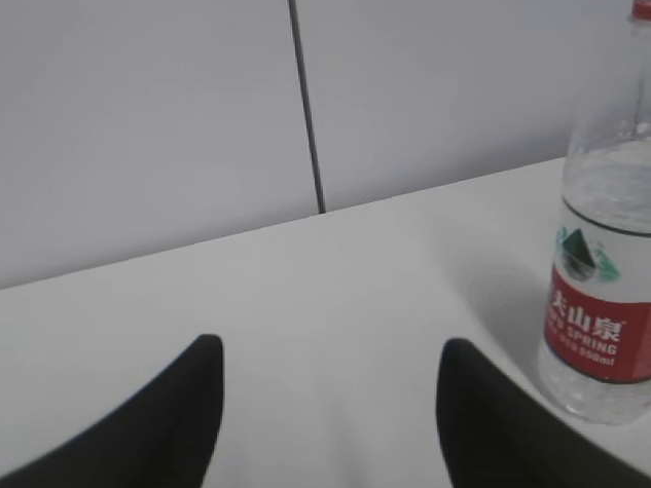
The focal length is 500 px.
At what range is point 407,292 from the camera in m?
0.385

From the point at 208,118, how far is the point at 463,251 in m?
0.252

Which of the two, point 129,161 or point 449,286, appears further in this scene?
point 129,161

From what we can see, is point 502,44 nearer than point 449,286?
No

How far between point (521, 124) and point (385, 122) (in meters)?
0.158

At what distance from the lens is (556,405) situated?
285 millimetres

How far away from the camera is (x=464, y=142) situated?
0.533 metres

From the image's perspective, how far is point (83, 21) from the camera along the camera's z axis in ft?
1.292

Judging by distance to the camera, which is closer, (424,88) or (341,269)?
(341,269)

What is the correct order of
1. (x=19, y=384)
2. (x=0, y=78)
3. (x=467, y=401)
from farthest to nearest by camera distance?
1. (x=0, y=78)
2. (x=19, y=384)
3. (x=467, y=401)

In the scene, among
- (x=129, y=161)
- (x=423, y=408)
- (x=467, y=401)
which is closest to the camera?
(x=467, y=401)

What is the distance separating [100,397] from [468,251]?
293 mm

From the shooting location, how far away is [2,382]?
357 mm

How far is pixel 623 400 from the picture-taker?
259mm

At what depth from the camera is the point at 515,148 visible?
554 mm

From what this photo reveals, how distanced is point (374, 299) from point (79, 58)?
30.4cm

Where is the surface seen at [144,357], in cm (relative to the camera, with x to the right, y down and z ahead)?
(-12.7, 7.9, 36.1)

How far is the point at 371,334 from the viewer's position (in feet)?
1.152

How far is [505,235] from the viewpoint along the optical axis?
433 millimetres

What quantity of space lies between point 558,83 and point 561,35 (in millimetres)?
49

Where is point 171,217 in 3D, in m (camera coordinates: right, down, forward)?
(-0.149, -0.026, 0.489)

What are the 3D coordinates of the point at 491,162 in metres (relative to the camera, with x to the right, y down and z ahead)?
(0.182, -0.089, 0.554)

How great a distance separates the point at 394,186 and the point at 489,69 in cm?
14.8
